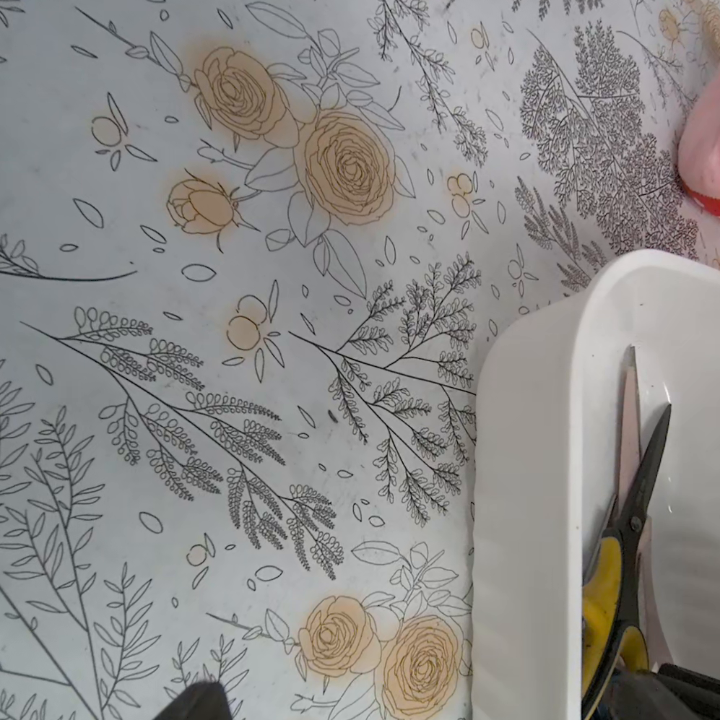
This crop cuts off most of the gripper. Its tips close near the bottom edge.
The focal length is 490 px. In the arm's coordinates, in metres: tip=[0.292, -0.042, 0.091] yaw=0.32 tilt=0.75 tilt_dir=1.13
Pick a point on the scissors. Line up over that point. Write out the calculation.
Scissors: pixel (614, 639)
Going straight down, the gripper lands at: (286, 598)
Error right in the image ≈ 0.133 m
Error up in the image ≈ -0.029 m
Image right, in the arm's axes = (cos(yaw), sin(yaw)) = (cos(0.32), sin(0.32)) = (0.949, 0.315)
Image up, in the arm's axes = (-sin(yaw), cos(yaw)) = (-0.315, 0.949)
Move = error right * image right + error up * image up = 0.133 * (0.949, 0.315) + (-0.029) * (-0.315, 0.949) = (0.135, 0.014) m
New position = tip + move = (0.292, -0.042) + (0.135, 0.014) = (0.427, -0.028) m
Length of the move = sqrt(0.135^2 + 0.014^2) = 0.136 m
Lined up to begin with (within 0.02 m)? 0.136 >= 0.02, so no
